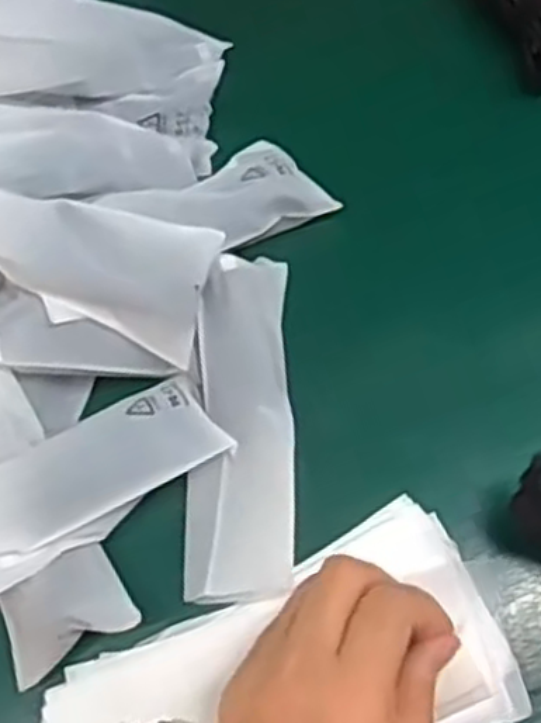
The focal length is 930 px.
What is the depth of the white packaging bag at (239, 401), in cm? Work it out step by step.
Endpoints: (232, 255), (232, 603)
Actual size ≈ 14.7 cm
Size in pixels = 603 - 255 = 348 px
Depth = focal length × actual size / size in pixels = 930 × 14.7 / 348 = 39.3 cm
